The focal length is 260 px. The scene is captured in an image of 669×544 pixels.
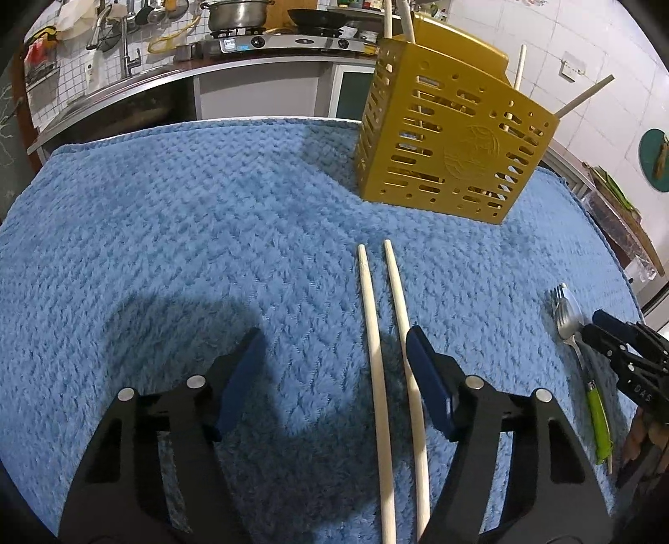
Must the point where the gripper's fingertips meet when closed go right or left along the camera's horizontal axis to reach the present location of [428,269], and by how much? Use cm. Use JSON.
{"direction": "right", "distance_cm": 6.5}

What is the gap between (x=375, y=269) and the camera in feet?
0.527

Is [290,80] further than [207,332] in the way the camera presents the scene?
Yes

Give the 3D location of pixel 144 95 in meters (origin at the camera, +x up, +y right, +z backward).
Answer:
(0.568, -0.630, -0.533)

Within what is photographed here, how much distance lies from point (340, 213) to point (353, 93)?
3.841 ft

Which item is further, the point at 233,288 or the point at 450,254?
the point at 450,254

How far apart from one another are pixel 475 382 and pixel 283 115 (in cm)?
117.6

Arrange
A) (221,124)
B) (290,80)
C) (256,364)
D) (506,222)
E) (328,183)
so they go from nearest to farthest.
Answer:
1. (256,364)
2. (328,183)
3. (506,222)
4. (221,124)
5. (290,80)

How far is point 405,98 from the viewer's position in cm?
13.5

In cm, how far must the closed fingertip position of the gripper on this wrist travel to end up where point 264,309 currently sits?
3.9

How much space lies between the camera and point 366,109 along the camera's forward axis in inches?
7.90

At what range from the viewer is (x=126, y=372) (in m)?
0.093

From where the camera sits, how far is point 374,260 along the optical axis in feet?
0.541

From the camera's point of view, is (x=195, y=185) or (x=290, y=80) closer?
(x=195, y=185)

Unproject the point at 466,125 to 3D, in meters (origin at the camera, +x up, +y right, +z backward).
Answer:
(0.100, 0.094, -0.146)

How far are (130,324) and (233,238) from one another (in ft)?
0.280

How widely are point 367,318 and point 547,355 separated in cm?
15.1

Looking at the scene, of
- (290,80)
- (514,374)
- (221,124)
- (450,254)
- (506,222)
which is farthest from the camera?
(290,80)

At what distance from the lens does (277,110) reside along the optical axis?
936 mm

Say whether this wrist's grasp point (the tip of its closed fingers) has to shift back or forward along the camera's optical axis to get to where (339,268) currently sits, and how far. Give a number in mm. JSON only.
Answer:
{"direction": "forward", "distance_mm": 26}

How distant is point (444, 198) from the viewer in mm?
201

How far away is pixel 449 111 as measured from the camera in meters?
0.139

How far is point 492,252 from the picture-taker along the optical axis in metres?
0.194

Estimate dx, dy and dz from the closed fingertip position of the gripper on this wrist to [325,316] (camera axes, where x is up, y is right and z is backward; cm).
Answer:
(0.8, -0.5, -0.5)

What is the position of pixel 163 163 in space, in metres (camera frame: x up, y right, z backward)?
(0.103, -0.169, -0.201)

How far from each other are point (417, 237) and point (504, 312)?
0.088 metres

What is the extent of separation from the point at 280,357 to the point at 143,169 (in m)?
0.228
